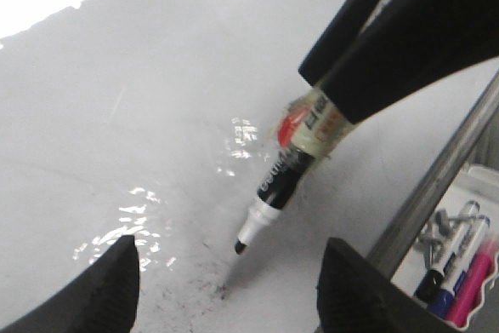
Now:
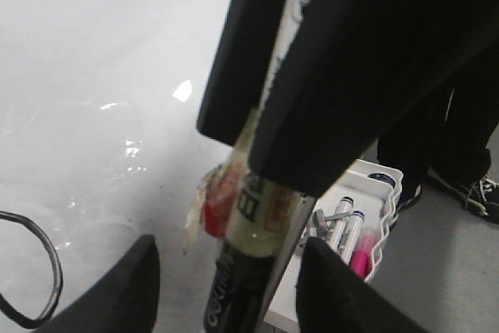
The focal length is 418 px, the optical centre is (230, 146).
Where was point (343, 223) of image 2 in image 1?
[466, 225]
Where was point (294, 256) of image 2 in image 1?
[413, 250]
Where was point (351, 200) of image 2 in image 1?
[477, 205]
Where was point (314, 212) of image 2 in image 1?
[438, 211]
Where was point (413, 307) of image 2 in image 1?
out of view
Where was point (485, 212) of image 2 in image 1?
out of view
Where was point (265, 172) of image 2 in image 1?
moved
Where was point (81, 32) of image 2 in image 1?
[269, 28]
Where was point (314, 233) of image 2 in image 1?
[436, 230]
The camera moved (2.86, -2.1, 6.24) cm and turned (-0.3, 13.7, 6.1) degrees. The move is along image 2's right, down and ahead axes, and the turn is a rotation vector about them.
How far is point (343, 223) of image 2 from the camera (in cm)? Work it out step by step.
In image 1: (466, 225)
Lens distortion: small
Corrected for the turn = (466, 225) rotated by (0.3, -13.7, -6.1) degrees = (354, 197)
Shift in y = 197 - 223 = -26 px
Pixels from centre = 197 - 146 = 51 px
Depth = (focal length × move down - pixels from centre × move ahead) / shift = (418 × (-2.1) - 51 × 6.24) / (-26) = (-877.8 - 318.24) / (-26) = -1196.04 / (-26) = 46.0 cm
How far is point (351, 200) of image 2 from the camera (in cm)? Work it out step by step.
In image 1: (477, 205)
Lens distortion: small
Corrected for the turn = (477, 205) rotated by (0.3, -13.7, -6.1) degrees = (361, 178)
Shift in y = 178 - 200 = -22 px
Pixels from centre = 178 - 146 = 32 px
Depth = (focal length × move down - pixels from centre × move ahead) / shift = (418 × (-2.1) - 32 × 6.24) / (-22) = (-877.8 - 199.68) / (-22) = -1077.48 / (-22) = 49.0 cm
